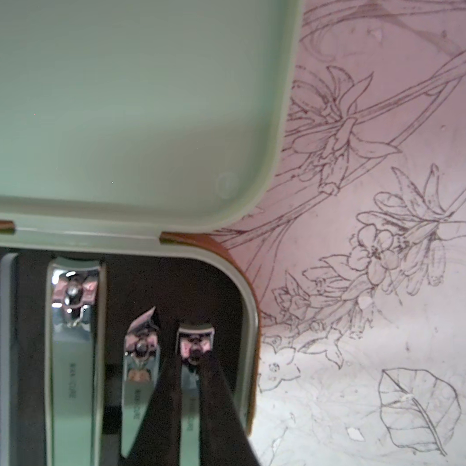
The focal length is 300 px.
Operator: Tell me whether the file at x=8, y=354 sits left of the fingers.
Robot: Yes
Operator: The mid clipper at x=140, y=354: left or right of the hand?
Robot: left
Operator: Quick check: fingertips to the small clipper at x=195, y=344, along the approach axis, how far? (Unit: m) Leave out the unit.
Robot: 0.005
